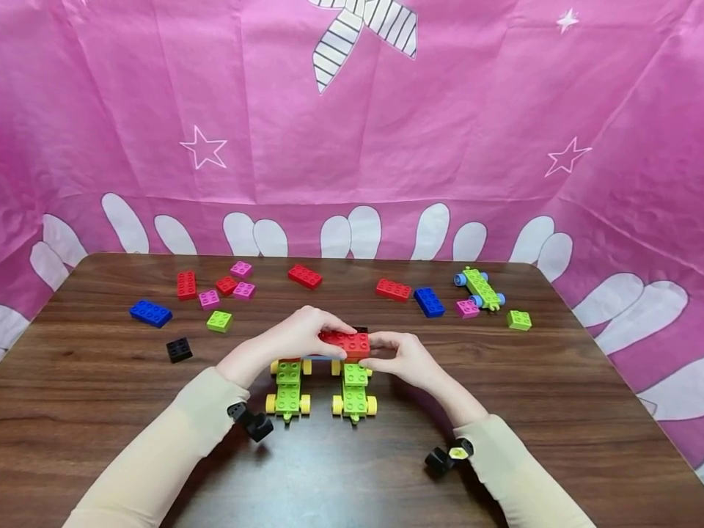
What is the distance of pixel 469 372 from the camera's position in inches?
22.47

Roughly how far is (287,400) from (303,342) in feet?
0.390

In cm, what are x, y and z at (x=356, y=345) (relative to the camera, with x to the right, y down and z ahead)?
(0.6, 12.5, 46.9)

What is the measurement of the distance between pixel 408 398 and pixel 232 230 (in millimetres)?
465

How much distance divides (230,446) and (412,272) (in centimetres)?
50.7

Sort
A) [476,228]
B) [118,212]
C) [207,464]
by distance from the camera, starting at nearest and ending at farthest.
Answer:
[207,464] < [118,212] < [476,228]

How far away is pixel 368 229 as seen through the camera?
69.8 cm

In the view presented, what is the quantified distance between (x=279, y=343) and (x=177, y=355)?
22.4cm

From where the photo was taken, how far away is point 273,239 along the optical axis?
0.686 m

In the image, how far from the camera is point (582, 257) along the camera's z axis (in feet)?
2.272

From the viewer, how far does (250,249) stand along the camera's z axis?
2.309 feet

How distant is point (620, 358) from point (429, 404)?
0.358m

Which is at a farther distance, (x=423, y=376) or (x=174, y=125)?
(x=174, y=125)

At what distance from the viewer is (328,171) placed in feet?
1.926

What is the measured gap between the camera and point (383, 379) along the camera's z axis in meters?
0.530

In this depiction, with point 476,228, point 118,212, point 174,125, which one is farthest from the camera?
point 476,228

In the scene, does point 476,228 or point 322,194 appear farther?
point 476,228

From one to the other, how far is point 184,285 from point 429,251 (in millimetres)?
509

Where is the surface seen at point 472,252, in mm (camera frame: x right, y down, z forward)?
(264, -27, 771)

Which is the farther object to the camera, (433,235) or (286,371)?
(433,235)

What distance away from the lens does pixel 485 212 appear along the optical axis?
0.689 meters

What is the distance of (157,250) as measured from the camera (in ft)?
2.257

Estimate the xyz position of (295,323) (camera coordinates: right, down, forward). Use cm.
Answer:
(-7.1, 8.3, 41.5)
